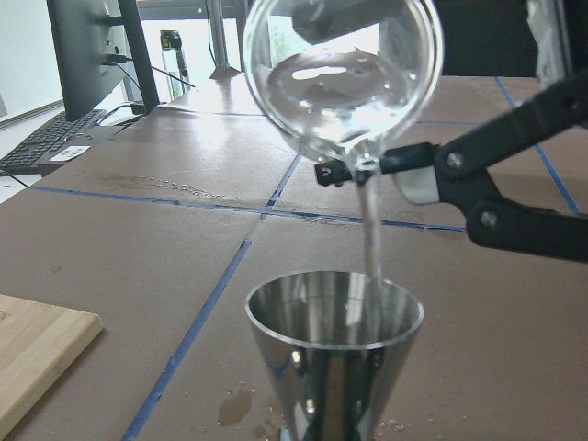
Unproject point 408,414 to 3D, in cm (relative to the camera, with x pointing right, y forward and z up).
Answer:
(8.5, 31.9, -14.4)

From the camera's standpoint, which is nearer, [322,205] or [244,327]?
[244,327]

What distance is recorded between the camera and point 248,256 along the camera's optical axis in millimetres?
498

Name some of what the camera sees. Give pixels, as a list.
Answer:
- glass beaker (342, 69)
- steel cup (335, 359)

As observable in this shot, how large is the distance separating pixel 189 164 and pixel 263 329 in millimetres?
595

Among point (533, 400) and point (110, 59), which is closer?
point (533, 400)

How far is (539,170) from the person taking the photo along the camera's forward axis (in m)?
0.66

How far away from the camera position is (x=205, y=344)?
1.268 feet

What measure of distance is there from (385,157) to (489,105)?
923mm

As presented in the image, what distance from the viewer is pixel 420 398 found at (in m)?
0.33

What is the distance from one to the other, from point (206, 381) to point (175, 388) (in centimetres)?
2.5

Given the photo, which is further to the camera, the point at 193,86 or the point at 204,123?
the point at 193,86

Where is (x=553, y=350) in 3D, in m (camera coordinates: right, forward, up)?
(0.221, 0.364, -0.109)

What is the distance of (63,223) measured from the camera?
0.58m

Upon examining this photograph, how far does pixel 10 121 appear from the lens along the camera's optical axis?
50.88 inches

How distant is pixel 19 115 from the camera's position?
4.354 ft

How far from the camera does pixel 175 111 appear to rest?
1.00 meters

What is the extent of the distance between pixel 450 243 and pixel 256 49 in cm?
42.8
